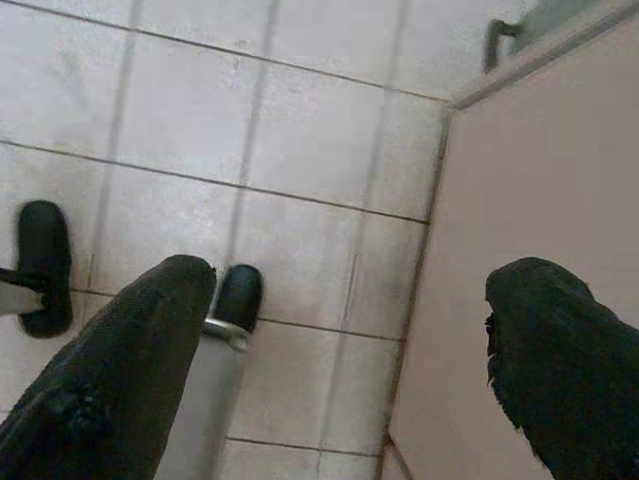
is pixel <584, 26> nearer to camera compared to pixel <392, 212> -> Yes.
From this vantage point, how far off is pixel <388, 243> (inches)? Leave out the unit. -> 25.6
What's the z-distance of pixel <92, 87> from the camera (inches)? Leave out the unit. -> 23.3
Looking at this photo, what's the depth of pixel <66, 217> (inches)? Leave out the unit. -> 23.7
Give an estimate of the distance between pixel <453, 150> and pixel <66, 217>. Use inches. Leave out the unit. -> 22.1
Looking at this photo, what's the depth of pixel <453, 150> (inches)? Leave out the unit. -> 23.1
Pixel <388, 243> is how far from pixel <392, 212> (inches)? Leave out the unit. -> 1.9
